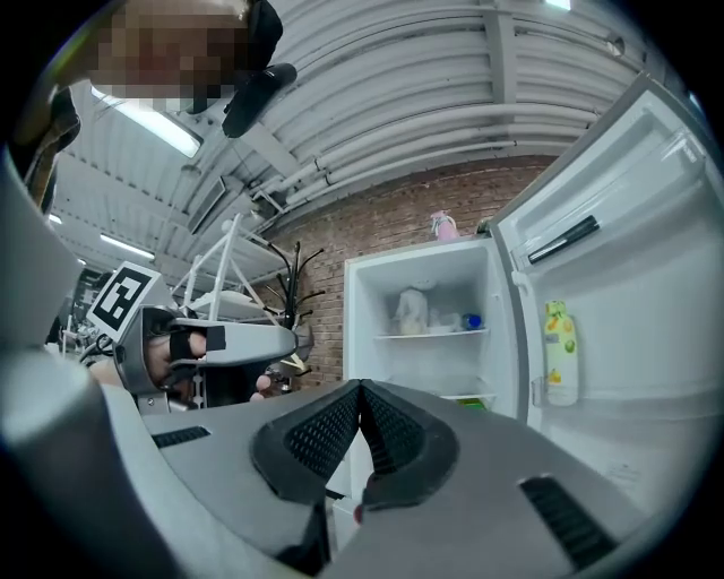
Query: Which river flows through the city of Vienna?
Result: The Danube.
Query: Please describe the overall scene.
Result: The photo shows an indoor space with a white corrugated ceiling, exposed pipes and a brick wall. A refrigerator stands with its door open, revealing a few items inside and a yellow-green bottle in the door. Gripper jaws are in the foreground, with a person and a second gripper-like device bearing a black-and-white marker on the left.
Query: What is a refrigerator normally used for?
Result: Keeping food and drinks cold.
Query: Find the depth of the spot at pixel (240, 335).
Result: 12 centimetres
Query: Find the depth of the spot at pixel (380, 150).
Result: 113 centimetres
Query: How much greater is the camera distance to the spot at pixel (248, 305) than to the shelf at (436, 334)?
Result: 51 centimetres
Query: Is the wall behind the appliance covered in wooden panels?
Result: No, it is a brick wall.
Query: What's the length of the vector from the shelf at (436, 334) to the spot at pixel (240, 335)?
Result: 63 centimetres
